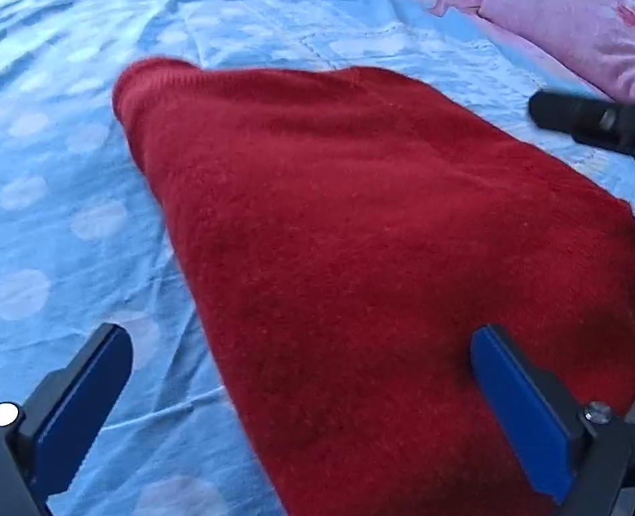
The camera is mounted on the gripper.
<question>I want to know how far point 469,335 is from the camera.</question>
<answer>4.6 in or so.</answer>
<question>Determine the distance from point 469,335 to point 619,332.</question>
<answer>Estimated: 2.6 in.</answer>
<question>Tell me how far into the scene point 42,28 sits, measured from the camera.</question>
<answer>Maybe 13.0 in.</answer>
<question>What's the depth to point 20,47?</question>
<answer>Point 20,47 sits about 11.6 in away.</answer>
<question>Tell me the distance from the viewpoint to point 67,141.</question>
<answer>Roughly 8.4 in.</answer>
<question>please estimate depth for point 619,332</question>
<answer>4.7 in from the camera.</answer>
<question>Tell me the distance from the camera to point 289,443.</question>
<answer>The depth is 3.9 in.</answer>
